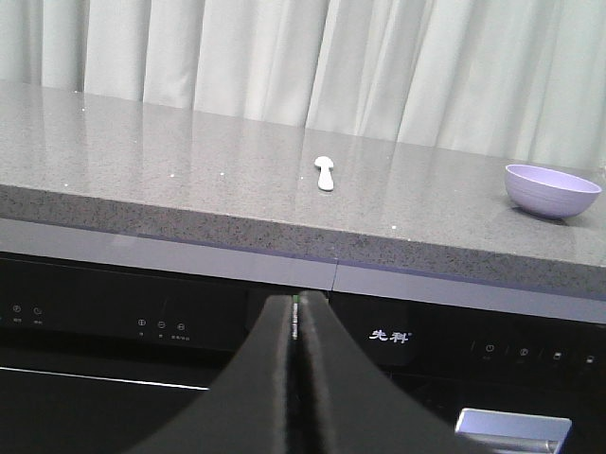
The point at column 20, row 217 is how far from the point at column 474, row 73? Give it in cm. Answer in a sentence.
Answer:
The estimated distance from the point at column 20, row 217 to the point at column 474, row 73 is 100.4 centimetres.
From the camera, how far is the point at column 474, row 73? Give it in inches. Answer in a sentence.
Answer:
Measured from the camera, the point at column 474, row 73 is 44.4 inches away.
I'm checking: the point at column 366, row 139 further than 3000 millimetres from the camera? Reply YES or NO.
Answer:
NO
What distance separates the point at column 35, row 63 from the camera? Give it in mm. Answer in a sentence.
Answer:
In this image, the depth of the point at column 35, row 63 is roughly 1134 millimetres.
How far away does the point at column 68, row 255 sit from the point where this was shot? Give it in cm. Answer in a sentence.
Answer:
The z-distance from the camera to the point at column 68, row 255 is 55.9 centimetres.
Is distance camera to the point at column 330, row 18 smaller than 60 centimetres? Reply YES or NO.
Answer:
NO
